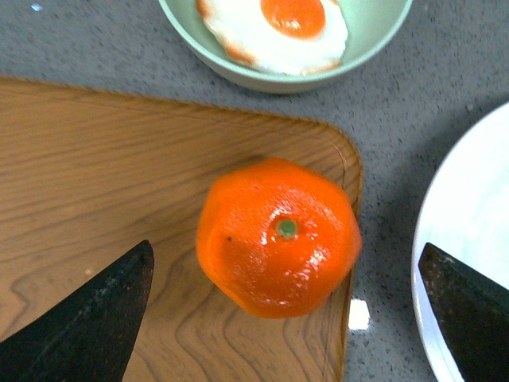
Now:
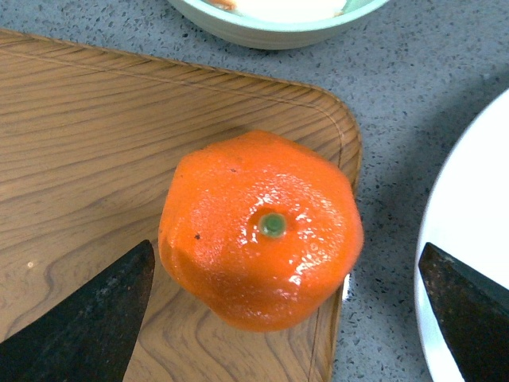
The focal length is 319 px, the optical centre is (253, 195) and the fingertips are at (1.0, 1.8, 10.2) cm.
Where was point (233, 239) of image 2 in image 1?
[256, 241]
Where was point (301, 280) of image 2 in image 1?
[310, 272]
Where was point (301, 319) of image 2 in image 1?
[312, 307]
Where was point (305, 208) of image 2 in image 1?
[311, 216]
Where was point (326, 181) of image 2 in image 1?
[327, 194]
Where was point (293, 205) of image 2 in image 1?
[303, 214]
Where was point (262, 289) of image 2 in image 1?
[279, 279]
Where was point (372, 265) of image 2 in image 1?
[377, 273]
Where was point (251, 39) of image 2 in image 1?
[266, 86]
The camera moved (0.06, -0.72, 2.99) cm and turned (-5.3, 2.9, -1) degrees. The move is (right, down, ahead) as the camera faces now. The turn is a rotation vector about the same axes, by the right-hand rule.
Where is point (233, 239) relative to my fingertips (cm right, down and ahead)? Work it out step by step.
Match in image 1: (256, 241)
Lens distortion: small
Corrected for the turn = (256, 241) rotated by (5.3, -2.9, 1) degrees = (239, 211)
Disparity in y = 211 - 239 = -28 px
Pixels from centre = 211 - 195 = 16 px
Depth = (focal length * move down - pixels from centre * move ahead) / disparity = (319 * (-0.72) - 16 * 2.99) / (-28) = (-229.68 - 47.84) / (-28) = -277.52 / (-28) = 9.9 cm
Right of the camera = (x - centre x) * depth / focal length = (233 - 253) * 9.9 / 319 = -0.6 cm
Down from the camera = (y - centre y) * depth / focal length = (239 - 195) * 9.9 / 319 = 1.4 cm
Offset = (right, down, depth) - fingertips = (-0.6, 1.4, 9.9) - (1.0, 1.8, 10.2) = (-1.6, -0.4, -0.3) cm
Is that point where the fingertips would close? yes
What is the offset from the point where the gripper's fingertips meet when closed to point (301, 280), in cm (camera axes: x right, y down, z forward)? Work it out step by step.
Match in image 1: (310, 272)
Lens distortion: small
Corrected for the turn = (310, 272) rotated by (5.3, -2.9, 1) degrees = (292, 242)
Disparity in y = 242 - 280 = -38 px
Pixels from centre = 242 - 195 = 47 px
Depth = (focal length * move down - pixels from centre * move ahead) / disparity = (319 * (-0.72) - 47 * 2.99) / (-38) = (-229.68 - 140.53) / (-38) = -370.21 / (-38) = 9.7 cm
Right of the camera = (x - centre x) * depth / focal length = (301 - 253) * 9.7 / 319 = 1.5 cm
Down from the camera = (y - centre y) * depth / focal length = (280 - 195) * 9.7 / 319 = 2.6 cm
Offset = (right, down, depth) - fingertips = (1.5, 2.6, 9.7) - (1.0, 1.8, 10.2) = (0.5, 0.8, -0.5) cm
Is that point where the fingertips would close? yes
